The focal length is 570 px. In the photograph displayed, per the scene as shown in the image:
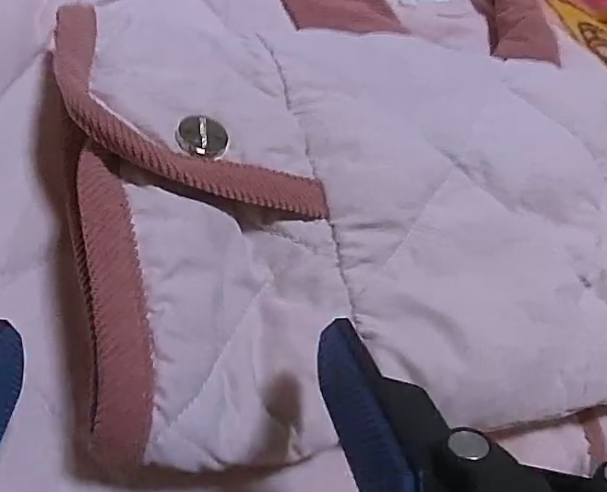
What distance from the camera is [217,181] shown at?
0.15m

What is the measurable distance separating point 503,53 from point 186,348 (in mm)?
287

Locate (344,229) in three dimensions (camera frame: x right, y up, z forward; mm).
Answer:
(12, 5, 165)

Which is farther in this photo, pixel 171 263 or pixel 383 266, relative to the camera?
pixel 383 266

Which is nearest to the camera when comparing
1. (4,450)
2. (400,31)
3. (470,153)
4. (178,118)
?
(4,450)

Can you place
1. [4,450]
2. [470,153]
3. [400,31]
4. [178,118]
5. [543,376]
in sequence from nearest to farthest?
[4,450] < [178,118] < [543,376] < [470,153] < [400,31]

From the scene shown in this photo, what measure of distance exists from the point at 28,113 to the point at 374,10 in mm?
181

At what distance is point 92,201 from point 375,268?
0.265 feet

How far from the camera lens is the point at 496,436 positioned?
188 millimetres

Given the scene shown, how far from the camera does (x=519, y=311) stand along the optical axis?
17.7 centimetres

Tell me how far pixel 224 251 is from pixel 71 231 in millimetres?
41

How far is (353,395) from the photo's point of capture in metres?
0.10

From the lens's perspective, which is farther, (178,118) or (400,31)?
(400,31)

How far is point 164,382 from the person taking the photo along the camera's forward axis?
118 mm

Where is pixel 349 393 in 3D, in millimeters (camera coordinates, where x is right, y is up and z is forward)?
(10, -28, 108)

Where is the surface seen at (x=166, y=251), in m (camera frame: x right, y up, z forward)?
(-0.032, -0.002, 0.132)

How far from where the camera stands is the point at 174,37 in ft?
0.57

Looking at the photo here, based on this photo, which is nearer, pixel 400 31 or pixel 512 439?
pixel 512 439

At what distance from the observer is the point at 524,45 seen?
0.33 metres

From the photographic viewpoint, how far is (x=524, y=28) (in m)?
0.33

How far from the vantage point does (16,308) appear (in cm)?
13.3

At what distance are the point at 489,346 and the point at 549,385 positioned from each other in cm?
4.2

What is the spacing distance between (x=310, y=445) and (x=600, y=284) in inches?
5.49
